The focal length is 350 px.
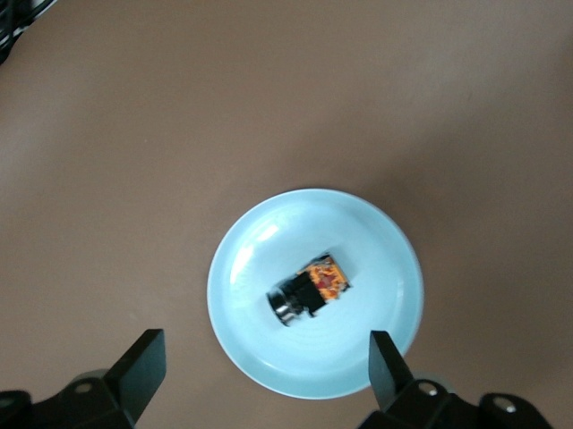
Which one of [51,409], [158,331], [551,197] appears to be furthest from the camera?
[551,197]

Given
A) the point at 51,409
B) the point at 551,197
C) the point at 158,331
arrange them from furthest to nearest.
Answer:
the point at 551,197, the point at 158,331, the point at 51,409

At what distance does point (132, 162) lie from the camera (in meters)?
0.32

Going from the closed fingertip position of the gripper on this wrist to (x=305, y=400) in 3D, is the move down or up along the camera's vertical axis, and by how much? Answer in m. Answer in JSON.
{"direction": "down", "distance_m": 0.109}

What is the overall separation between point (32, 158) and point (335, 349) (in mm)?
333

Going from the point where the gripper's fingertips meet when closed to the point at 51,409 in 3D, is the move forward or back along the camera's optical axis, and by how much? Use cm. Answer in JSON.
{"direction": "back", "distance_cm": 6.4}

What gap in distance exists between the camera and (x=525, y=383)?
0.31 m

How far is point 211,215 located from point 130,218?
7.7cm

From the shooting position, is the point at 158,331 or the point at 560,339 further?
the point at 560,339

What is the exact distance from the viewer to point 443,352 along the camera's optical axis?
0.32 m

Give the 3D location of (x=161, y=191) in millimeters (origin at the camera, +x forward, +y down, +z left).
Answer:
(319, -25, 118)

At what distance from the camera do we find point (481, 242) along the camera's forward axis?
308 mm

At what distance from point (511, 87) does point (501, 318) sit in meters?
0.21

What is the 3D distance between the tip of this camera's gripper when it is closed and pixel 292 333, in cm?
15.6

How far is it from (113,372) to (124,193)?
238mm

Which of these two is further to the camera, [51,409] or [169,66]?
[169,66]

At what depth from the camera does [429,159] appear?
30.6 cm

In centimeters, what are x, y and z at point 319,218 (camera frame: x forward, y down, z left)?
(30.5, 0.0, -2.6)

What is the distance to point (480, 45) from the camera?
0.30 metres

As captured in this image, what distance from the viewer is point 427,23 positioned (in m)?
0.30

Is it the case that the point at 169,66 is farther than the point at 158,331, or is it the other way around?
the point at 169,66

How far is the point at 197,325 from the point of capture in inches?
12.78

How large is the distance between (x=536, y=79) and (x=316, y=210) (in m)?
0.22

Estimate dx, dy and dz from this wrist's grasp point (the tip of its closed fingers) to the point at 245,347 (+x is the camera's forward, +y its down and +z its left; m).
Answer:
(0.149, 0.054, 0.029)

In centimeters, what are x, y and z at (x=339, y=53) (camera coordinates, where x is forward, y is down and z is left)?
(30.5, -14.6, -4.5)

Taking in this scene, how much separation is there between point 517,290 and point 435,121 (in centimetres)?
16.8

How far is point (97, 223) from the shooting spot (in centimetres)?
32.4
